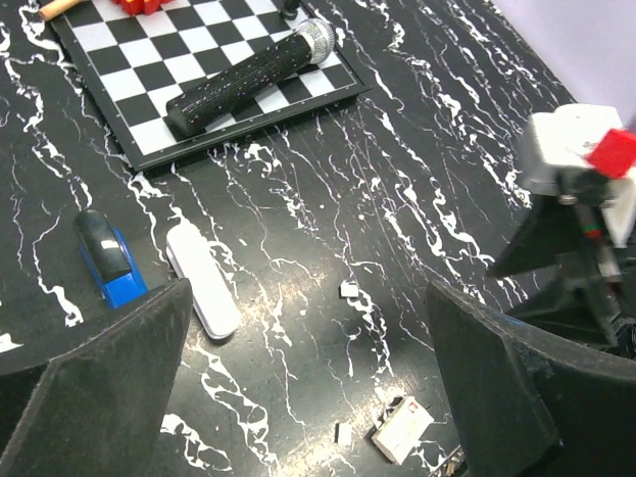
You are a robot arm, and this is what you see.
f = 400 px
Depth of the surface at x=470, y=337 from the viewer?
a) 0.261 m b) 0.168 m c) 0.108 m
c
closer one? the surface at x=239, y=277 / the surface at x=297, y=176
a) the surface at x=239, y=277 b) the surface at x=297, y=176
a
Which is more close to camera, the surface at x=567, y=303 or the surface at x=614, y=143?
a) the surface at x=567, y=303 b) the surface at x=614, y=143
b
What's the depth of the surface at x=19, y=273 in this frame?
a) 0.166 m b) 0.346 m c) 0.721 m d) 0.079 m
b
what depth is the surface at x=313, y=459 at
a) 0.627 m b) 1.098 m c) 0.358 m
c
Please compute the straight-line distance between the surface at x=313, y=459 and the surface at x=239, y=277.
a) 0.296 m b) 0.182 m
b
